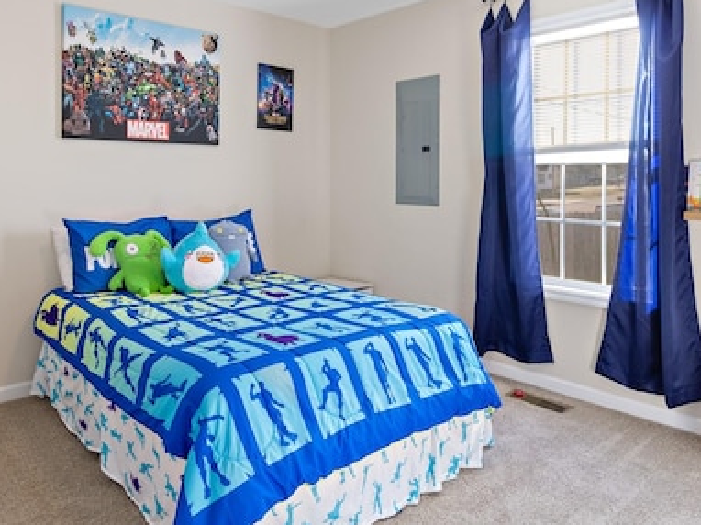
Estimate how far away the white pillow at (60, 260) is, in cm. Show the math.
Edges: (57, 223), (67, 290)
Real span ≈ 37.6 cm
Span in pixels = √((67 − 57)² + (290 − 223)²) = 68 px
Focal length ≈ 580 px
Depth = focal length × real span ÷ span in pixels = 580 × 37.6 ÷ 68 = 320.7 cm
